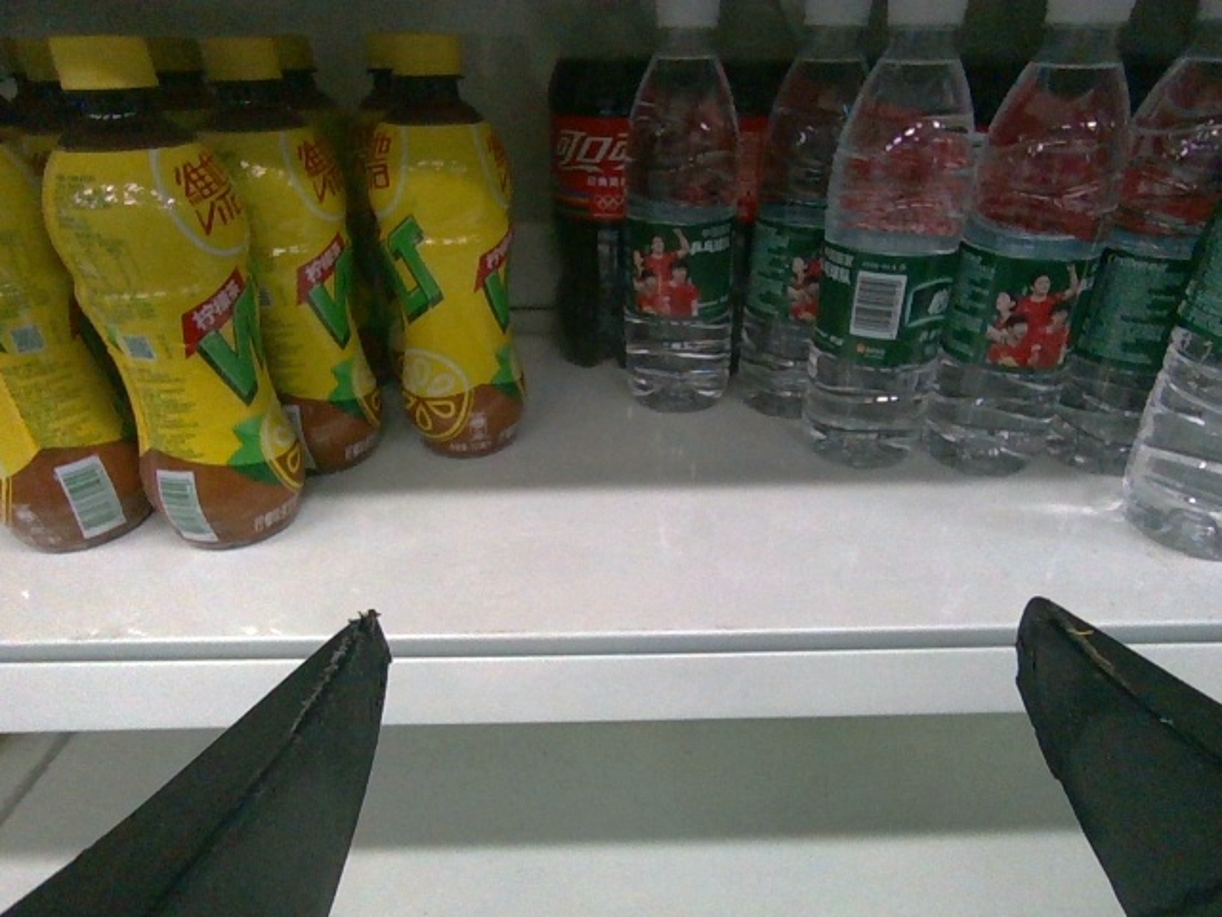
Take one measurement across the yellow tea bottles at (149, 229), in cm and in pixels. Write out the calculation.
Physical size ≈ 19.9 cm
Edges: (77, 36), (265, 537)
Size in pixels = sqrt((265 - 77)^2 + (537 - 36)^2) = 535 px
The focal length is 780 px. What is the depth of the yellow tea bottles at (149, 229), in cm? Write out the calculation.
Distance from the camera = focal length * physical size / size in pixels = 780 * 19.9 / 535 = 29.0 cm
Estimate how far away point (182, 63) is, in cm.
33.3
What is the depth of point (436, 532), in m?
0.362
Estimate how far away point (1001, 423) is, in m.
0.389
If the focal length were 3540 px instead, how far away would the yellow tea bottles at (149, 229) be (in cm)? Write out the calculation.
Distance from the camera = focal length * physical size / size in pixels = 3540 * 19.9 / 535 = 131.7 cm
